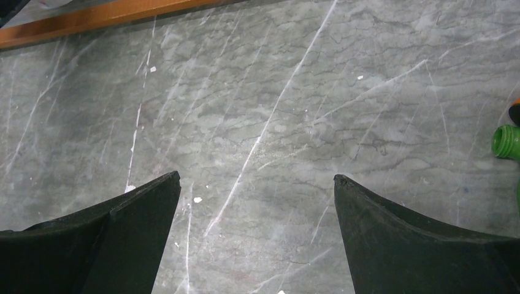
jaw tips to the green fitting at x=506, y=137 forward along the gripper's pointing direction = 2.3 cm
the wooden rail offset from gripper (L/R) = 26.3 cm left
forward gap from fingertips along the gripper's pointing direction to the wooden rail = 21.3 cm
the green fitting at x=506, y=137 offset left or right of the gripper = 14.9 cm right
